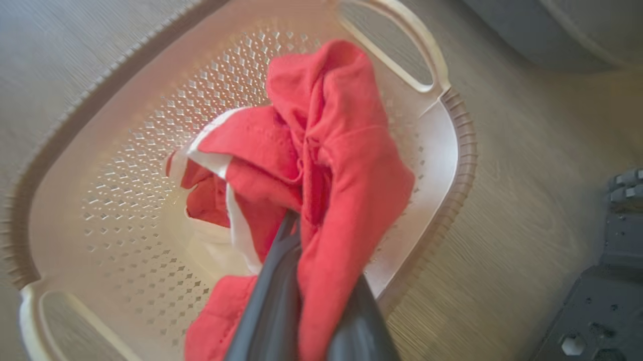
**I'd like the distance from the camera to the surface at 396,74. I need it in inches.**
7.4

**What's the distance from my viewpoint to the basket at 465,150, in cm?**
17.6

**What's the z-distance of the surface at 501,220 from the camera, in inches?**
13.6

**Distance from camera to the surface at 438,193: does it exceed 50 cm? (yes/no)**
No.

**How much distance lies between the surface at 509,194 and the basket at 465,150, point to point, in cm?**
25.4

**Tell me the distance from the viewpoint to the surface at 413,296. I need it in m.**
0.318

